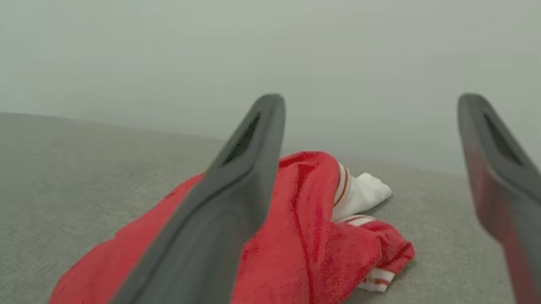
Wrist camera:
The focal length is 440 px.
Prompt: What depth would a depth sensor at the camera report for the garment located at (298, 275)?
Response: 10.5 inches

Prompt: Please verify whether the lens is less than 20 inches from the spot at (270, 84).
Response: nope

Prompt: Which one is closer up, the spot at (230, 191) or the spot at (114, 164)?
Response: the spot at (230, 191)

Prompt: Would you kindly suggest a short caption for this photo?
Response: Crumpled red and white fabric before a gripper

Prompt: What's the difference between how far the spot at (527, 33) is and how far the spot at (82, 211) is from the camera?
Response: 2.9 inches

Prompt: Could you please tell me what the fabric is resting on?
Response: The red and white fabric is resting on a plain grey surface.

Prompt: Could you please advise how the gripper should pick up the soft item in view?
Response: Pinch a raised fold of the red fabric gently between the two fingers and lift it slowly.

